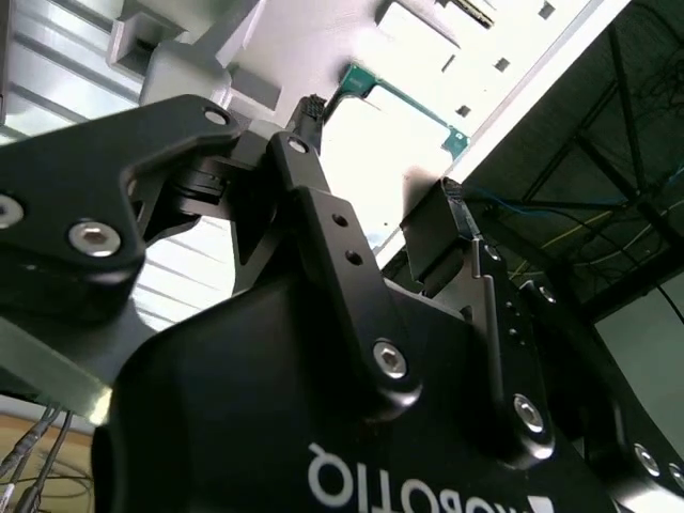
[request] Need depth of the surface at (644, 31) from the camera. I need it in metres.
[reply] Approx. 1.047 metres
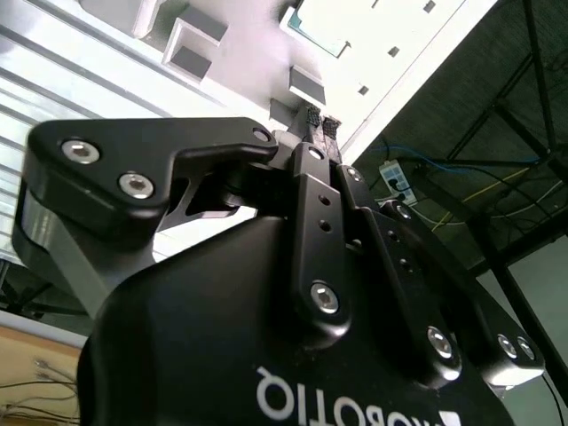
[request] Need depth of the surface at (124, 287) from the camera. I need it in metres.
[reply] Approx. 0.062 metres
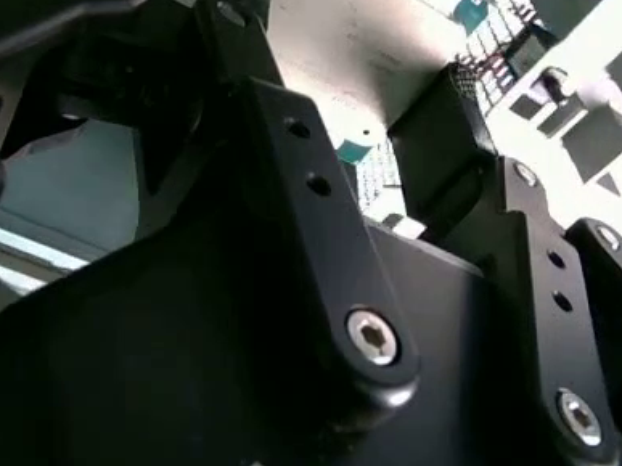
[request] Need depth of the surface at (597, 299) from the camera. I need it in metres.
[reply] Approx. 0.115 metres
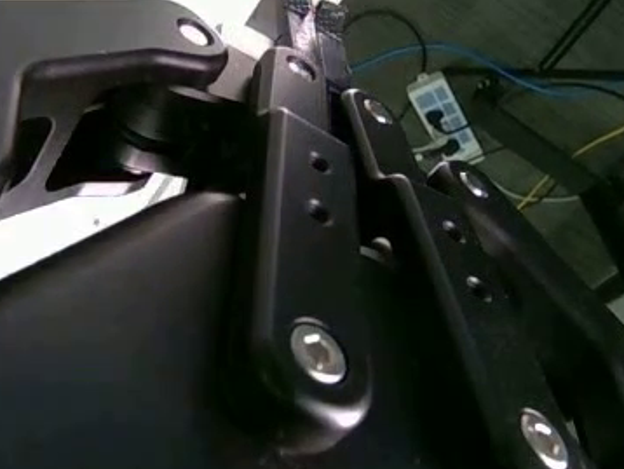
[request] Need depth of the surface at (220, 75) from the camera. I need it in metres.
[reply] Approx. 0.119 metres
